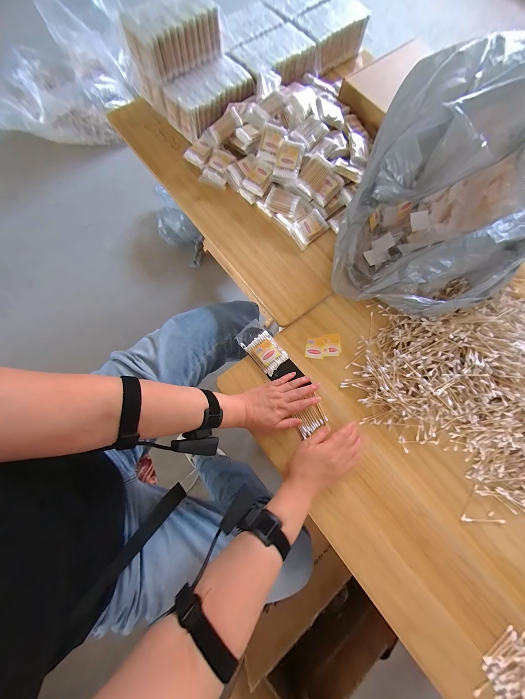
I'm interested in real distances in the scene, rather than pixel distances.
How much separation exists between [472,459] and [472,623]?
25.9 centimetres

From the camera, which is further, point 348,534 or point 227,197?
point 227,197

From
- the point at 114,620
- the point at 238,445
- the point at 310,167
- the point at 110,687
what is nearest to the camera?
the point at 110,687

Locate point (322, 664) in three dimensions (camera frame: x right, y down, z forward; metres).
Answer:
(0.133, 0.700, 0.526)

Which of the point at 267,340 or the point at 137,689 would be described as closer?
the point at 137,689

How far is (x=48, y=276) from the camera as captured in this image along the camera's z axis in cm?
121.0

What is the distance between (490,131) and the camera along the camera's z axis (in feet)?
1.405

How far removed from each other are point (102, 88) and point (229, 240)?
1.166 m

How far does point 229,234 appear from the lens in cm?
55.0

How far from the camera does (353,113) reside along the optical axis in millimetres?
605

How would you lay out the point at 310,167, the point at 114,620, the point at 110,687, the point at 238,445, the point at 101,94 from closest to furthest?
the point at 110,687
the point at 114,620
the point at 310,167
the point at 238,445
the point at 101,94

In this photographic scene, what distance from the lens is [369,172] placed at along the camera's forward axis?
472mm

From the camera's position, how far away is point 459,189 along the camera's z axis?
508mm

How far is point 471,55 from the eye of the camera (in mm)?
441

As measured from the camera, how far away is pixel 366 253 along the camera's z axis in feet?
1.795

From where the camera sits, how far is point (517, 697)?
366mm

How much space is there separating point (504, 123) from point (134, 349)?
0.806 metres

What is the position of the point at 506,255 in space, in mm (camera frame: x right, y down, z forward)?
(468, -180, 454)

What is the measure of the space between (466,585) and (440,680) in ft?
0.462

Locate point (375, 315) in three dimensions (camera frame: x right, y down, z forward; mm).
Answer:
(249, -76, 525)

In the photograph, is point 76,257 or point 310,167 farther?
point 76,257

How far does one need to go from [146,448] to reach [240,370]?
25.7 centimetres

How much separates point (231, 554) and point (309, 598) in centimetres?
37.0
